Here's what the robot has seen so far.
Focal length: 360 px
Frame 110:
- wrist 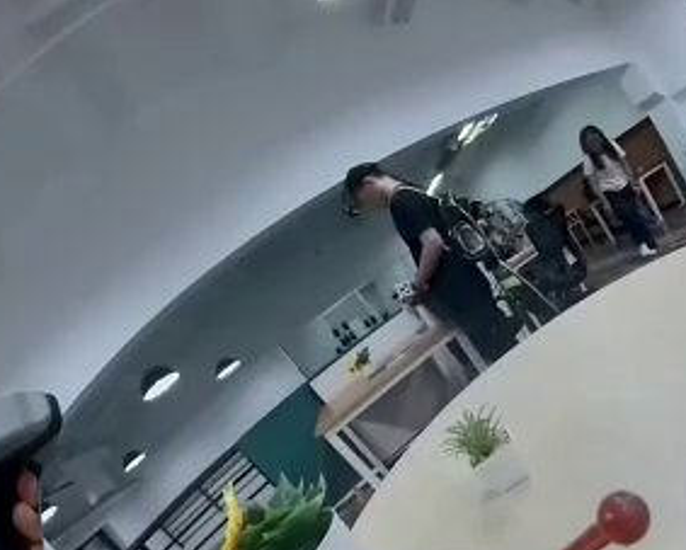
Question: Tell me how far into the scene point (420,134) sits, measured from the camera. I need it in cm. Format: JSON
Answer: {"answer_cm": 327}

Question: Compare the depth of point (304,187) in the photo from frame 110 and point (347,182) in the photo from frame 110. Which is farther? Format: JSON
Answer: {"answer": "point (304,187) in the photo from frame 110"}

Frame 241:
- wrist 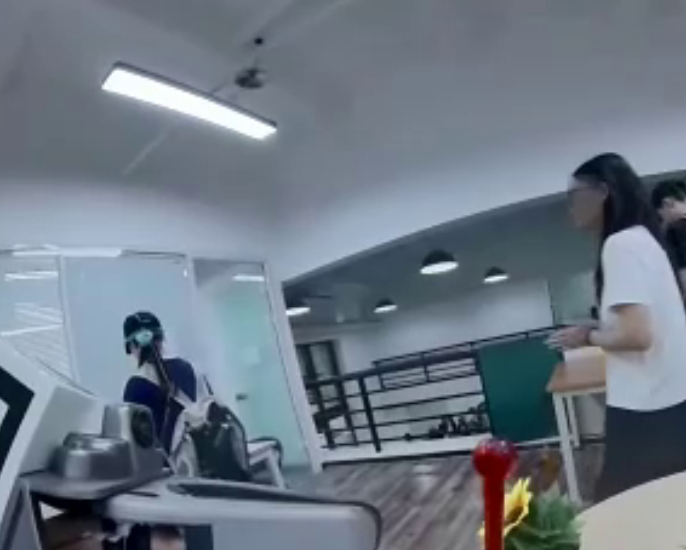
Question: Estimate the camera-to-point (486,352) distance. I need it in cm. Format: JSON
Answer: {"answer_cm": 271}

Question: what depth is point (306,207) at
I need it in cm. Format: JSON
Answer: {"answer_cm": 396}

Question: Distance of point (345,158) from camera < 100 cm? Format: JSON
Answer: {"answer": false}

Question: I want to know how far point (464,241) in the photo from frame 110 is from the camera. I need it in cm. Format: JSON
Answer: {"answer_cm": 169}

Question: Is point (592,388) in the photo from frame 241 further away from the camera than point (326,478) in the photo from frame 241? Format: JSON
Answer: {"answer": false}

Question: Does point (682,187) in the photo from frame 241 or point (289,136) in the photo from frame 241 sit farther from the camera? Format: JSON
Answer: {"answer": "point (289,136) in the photo from frame 241"}

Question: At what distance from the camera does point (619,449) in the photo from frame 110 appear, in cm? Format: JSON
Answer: {"answer_cm": 23}

